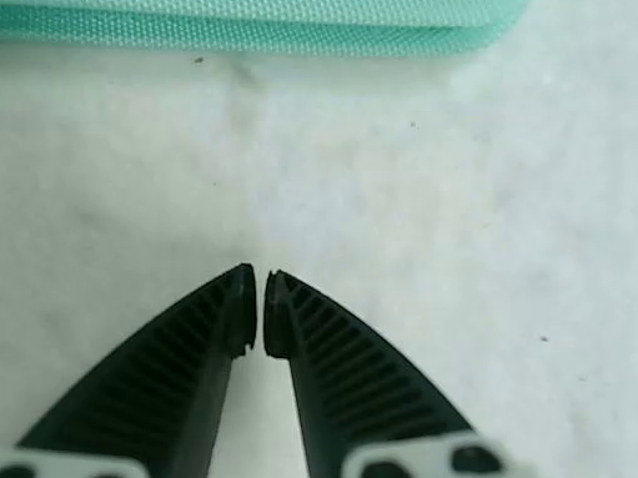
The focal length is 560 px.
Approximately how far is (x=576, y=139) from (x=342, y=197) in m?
0.077

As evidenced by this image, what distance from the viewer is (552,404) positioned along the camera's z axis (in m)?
0.171

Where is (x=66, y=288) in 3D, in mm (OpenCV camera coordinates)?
(-71, 14, 159)

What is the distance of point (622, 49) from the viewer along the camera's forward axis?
7.17 inches

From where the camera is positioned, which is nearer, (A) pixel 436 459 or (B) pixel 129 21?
(A) pixel 436 459

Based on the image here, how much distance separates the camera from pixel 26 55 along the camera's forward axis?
0.537ft

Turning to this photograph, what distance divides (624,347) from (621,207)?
0.043m

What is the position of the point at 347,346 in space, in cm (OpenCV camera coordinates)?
(0.6, 2.1, 11.2)

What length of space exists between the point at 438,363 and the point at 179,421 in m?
0.096

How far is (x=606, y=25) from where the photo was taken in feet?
0.596

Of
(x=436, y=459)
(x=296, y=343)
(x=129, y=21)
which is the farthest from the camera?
(x=129, y=21)

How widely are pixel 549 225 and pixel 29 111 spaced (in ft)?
0.525

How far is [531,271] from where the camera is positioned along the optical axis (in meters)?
0.174

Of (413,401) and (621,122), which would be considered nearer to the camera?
(413,401)

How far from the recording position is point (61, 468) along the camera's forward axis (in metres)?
0.076

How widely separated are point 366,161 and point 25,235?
10.1cm

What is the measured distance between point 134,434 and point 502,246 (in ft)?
0.405

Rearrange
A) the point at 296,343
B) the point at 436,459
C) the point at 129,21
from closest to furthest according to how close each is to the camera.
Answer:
the point at 436,459 < the point at 296,343 < the point at 129,21

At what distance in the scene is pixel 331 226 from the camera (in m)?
0.168

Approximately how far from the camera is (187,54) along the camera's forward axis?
16.7cm

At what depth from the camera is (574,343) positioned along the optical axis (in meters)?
0.173

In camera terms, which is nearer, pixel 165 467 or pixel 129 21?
pixel 165 467

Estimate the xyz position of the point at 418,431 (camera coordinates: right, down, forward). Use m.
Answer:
(0.016, 0.030, 0.090)
